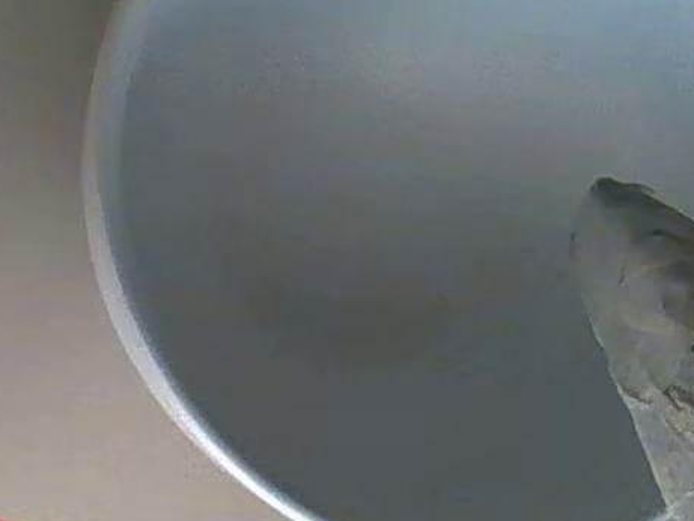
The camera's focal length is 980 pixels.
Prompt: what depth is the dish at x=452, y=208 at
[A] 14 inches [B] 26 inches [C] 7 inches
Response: [C]

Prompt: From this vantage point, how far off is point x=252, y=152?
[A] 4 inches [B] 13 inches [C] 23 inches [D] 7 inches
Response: [D]

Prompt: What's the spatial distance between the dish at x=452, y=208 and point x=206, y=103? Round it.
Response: 2 inches.

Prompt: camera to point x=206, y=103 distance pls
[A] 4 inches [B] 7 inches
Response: [B]

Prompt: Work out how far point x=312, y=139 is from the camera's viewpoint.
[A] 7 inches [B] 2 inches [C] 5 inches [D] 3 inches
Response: [A]

